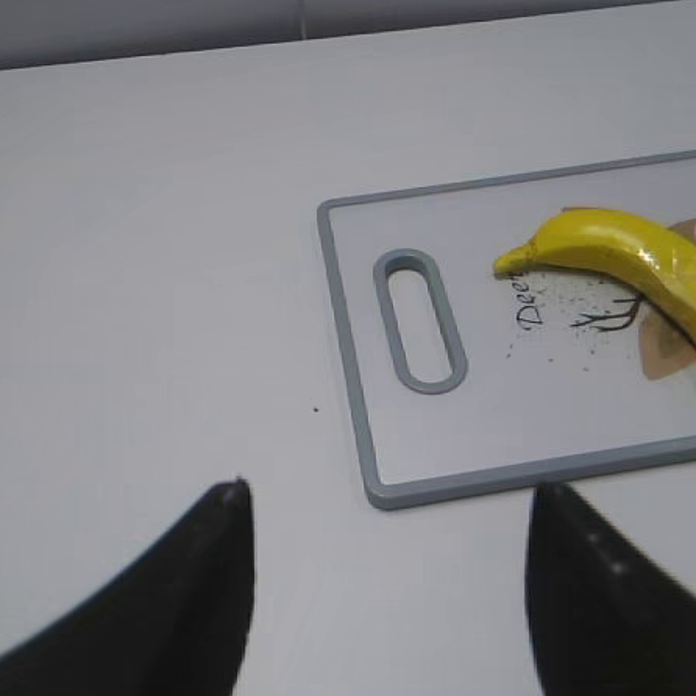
The forward distance from the fingertips along the approach axis to the board @ <389, 453> is 24 centimeters.
